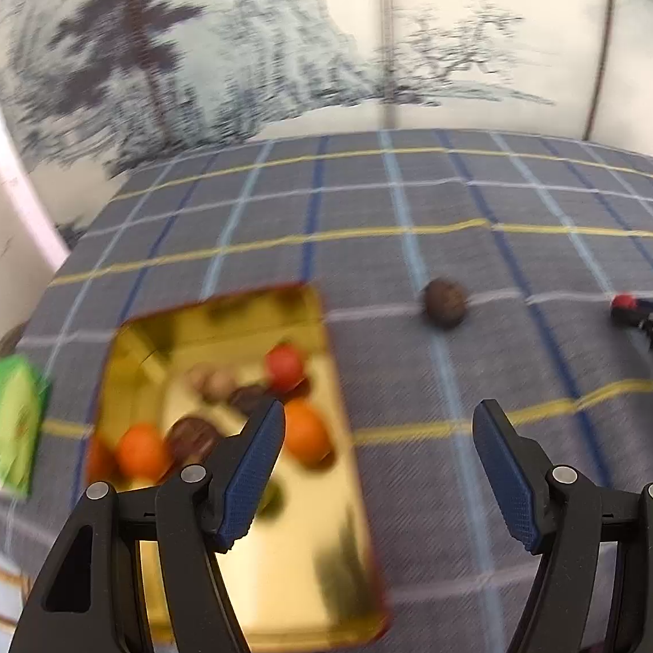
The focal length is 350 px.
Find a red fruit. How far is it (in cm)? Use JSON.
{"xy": [285, 363], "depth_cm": 23.6}
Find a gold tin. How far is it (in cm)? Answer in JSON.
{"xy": [319, 571], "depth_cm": 16.7}
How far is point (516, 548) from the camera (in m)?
0.169
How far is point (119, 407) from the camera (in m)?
0.209
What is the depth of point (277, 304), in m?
0.262
